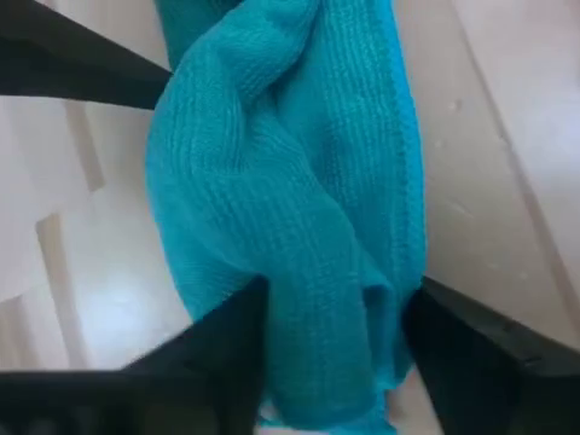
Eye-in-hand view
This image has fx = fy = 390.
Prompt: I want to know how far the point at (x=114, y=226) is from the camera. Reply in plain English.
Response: Close to 129 millimetres.

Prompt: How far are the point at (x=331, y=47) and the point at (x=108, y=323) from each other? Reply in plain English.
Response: Somewhere around 112 millimetres.

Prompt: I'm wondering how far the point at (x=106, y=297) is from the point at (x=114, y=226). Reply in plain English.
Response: I get 25 millimetres.

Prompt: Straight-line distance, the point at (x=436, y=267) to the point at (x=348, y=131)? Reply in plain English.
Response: Somewhere around 39 millimetres.

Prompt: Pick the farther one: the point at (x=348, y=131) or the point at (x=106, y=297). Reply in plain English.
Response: The point at (x=106, y=297) is deeper.

